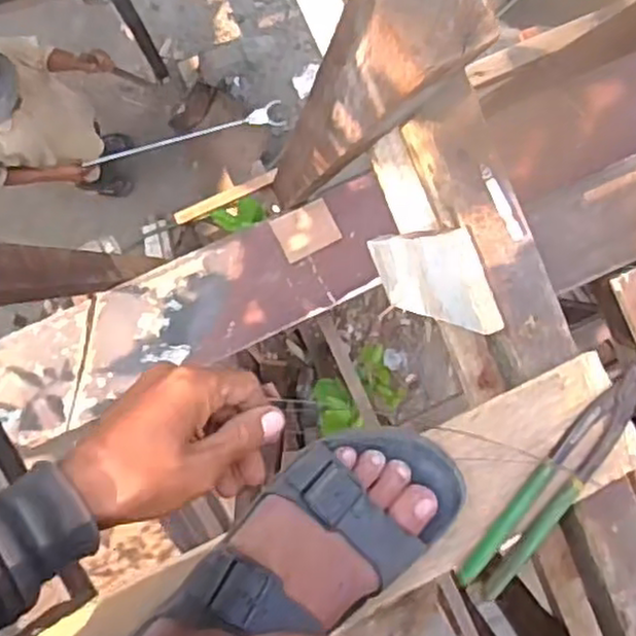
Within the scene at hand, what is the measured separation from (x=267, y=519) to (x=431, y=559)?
0.435 ft

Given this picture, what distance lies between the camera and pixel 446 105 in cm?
55.0

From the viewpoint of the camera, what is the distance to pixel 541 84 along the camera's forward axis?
1.462 metres

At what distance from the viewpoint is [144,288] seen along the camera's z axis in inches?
59.60

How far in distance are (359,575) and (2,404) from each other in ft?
3.924

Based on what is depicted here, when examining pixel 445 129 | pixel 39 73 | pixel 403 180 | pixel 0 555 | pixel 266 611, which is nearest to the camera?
pixel 0 555

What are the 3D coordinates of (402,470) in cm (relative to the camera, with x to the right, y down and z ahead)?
(6.5, 11.1, 55.2)

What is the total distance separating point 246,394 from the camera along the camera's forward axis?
43.1 centimetres

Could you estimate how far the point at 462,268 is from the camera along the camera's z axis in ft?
1.885

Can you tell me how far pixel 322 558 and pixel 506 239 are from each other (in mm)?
276

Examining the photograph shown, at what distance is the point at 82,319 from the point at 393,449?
1102 millimetres

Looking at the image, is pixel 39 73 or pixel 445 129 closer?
pixel 445 129

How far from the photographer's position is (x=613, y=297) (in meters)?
0.692

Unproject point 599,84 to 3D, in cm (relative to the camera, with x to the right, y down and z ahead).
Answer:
(60.2, -49.6, 144.3)

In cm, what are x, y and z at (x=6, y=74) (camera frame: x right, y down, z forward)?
(-85.9, -67.9, 199.2)

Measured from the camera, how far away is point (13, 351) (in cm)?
151.9

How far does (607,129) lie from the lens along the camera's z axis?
1.516 meters

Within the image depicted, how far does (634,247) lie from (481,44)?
15.80 inches

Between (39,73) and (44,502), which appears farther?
(39,73)

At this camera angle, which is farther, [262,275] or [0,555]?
[262,275]

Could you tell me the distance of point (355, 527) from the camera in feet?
1.746

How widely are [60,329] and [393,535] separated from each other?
1.136 meters

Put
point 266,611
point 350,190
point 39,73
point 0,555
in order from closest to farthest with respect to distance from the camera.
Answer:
point 0,555
point 266,611
point 350,190
point 39,73
